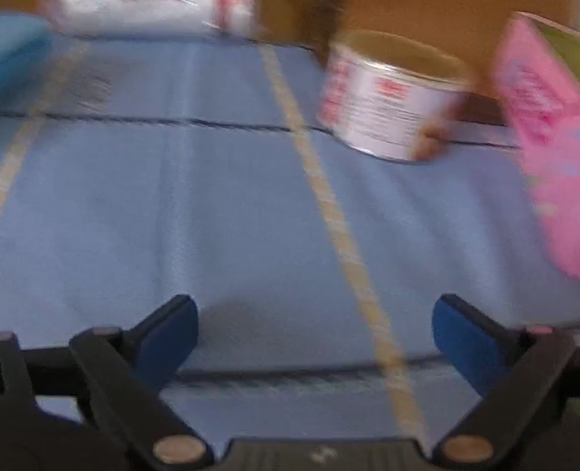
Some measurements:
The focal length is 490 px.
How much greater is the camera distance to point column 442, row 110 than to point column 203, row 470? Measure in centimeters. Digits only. 20.2
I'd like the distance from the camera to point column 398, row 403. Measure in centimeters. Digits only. 15.8
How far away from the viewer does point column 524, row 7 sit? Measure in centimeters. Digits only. 46.9
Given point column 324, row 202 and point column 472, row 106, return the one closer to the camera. point column 324, row 202
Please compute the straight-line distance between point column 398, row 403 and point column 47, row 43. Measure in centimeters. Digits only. 27.6
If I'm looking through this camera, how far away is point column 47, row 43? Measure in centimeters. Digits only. 25.9
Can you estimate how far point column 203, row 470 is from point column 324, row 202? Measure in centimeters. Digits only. 18.4
